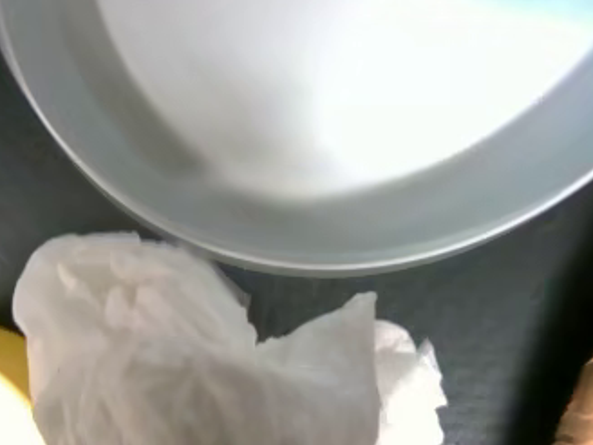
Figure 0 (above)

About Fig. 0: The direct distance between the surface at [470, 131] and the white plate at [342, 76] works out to 3.8 centimetres.
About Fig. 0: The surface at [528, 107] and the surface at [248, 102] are 7.6 centimetres apart.
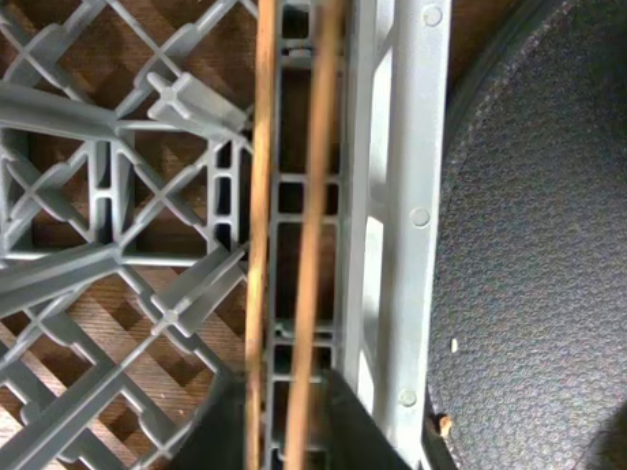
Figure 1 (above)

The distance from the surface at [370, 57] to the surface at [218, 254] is 8.3 centimetres.
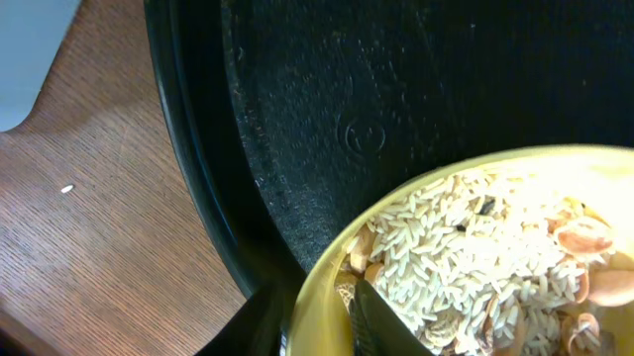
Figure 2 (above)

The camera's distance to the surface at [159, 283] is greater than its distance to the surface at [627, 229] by 5.2 centimetres.
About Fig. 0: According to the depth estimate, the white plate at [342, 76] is 17.5 centimetres from the camera.
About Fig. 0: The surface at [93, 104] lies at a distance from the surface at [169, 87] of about 2.4 centimetres.
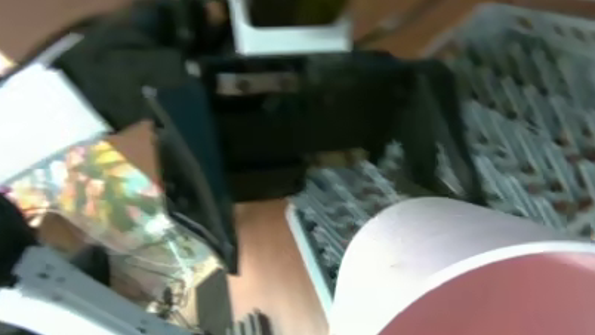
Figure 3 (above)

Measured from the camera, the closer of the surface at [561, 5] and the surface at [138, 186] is the surface at [561, 5].
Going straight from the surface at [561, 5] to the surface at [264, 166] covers 79.3 centimetres.
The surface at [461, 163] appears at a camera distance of 20.0 centimetres.
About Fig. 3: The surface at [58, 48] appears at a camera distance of 29.4 centimetres.
